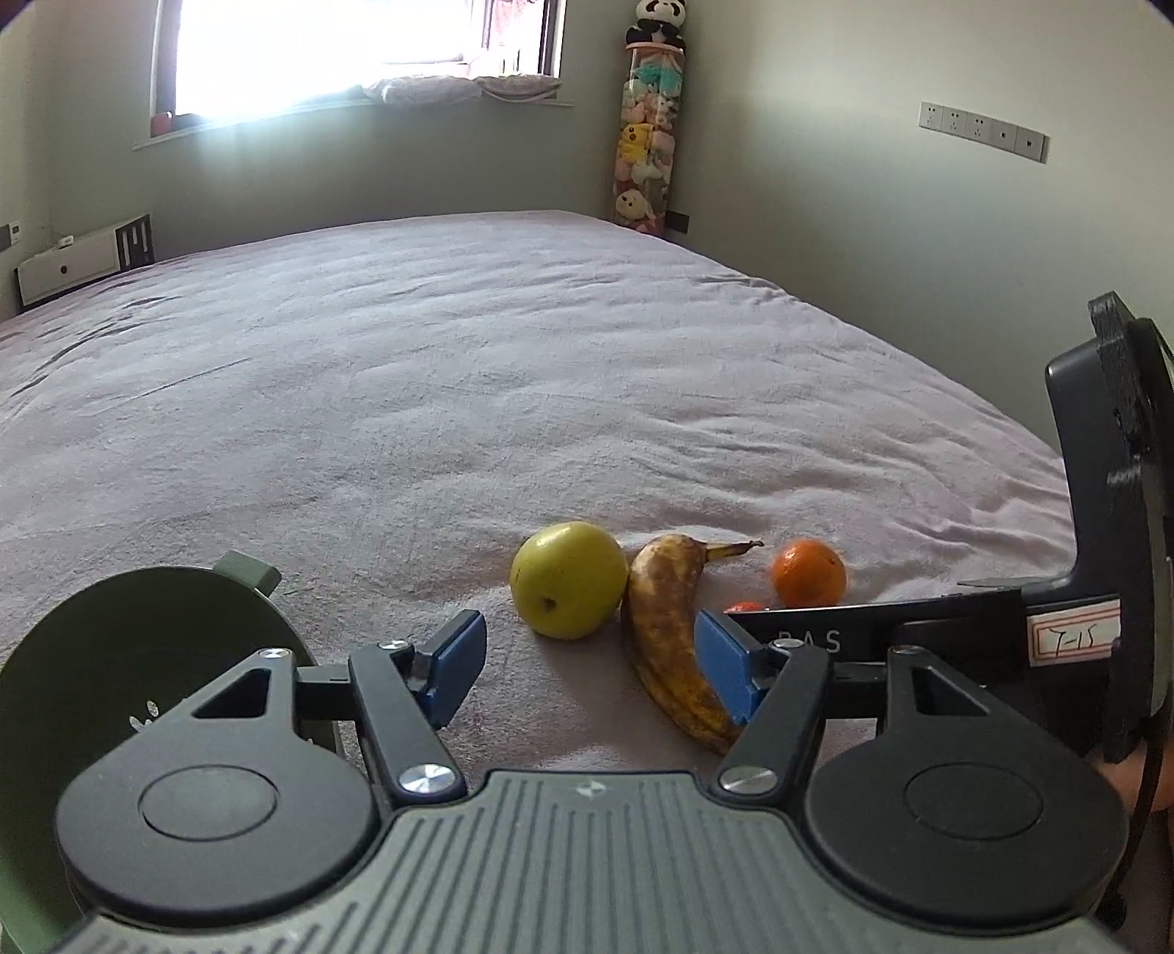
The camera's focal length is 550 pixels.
Tell me if the green apple would slide into a 5 in opening without touching the sides.
yes
Estimate the distance between the camera and the green apple. Round it.
That's 11 in.
